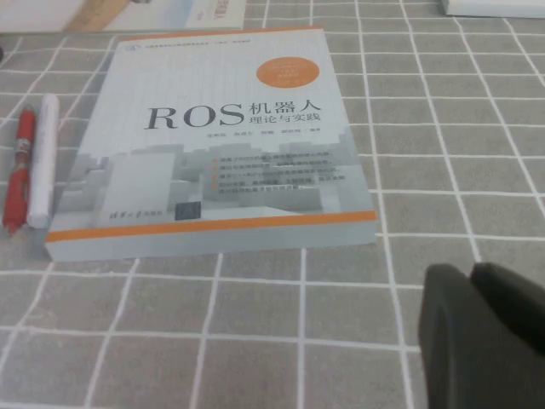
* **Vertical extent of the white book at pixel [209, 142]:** 1.9 cm
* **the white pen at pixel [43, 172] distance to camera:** 34.2 cm
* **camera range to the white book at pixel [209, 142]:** 34.9 cm
